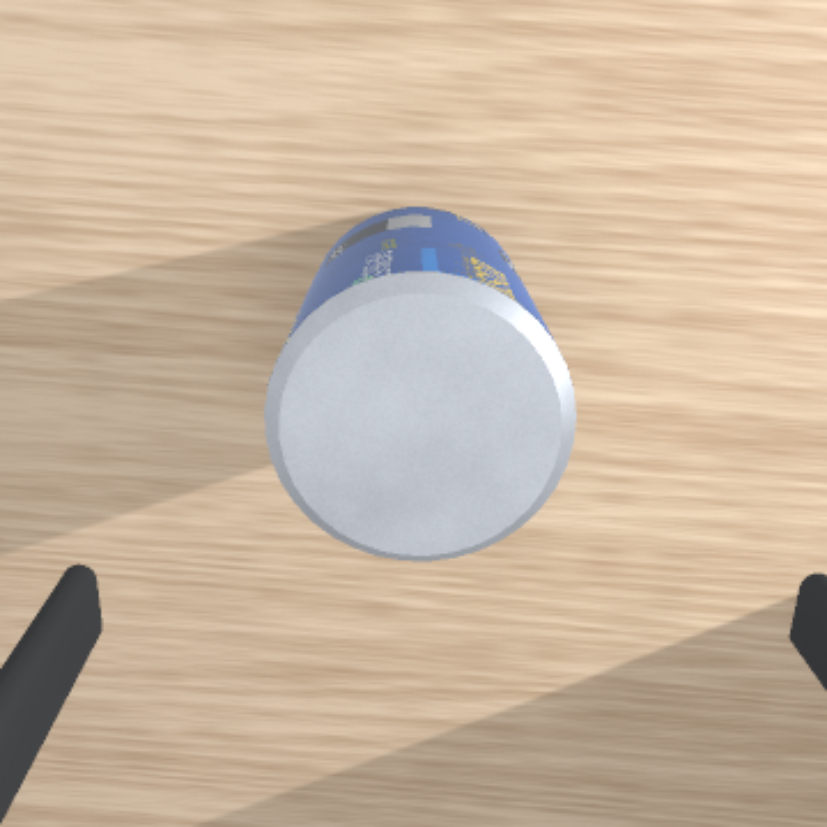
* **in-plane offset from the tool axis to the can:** Left by 0.2 cm and up by 1.0 cm.
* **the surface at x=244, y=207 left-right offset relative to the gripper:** Left by 5.8 cm.
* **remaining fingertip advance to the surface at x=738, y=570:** 18.1 cm.
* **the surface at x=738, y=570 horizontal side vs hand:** Right.
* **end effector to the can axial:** 7.3 cm.
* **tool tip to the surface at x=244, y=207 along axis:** 18.4 cm.
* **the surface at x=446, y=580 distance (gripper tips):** 21.3 cm.
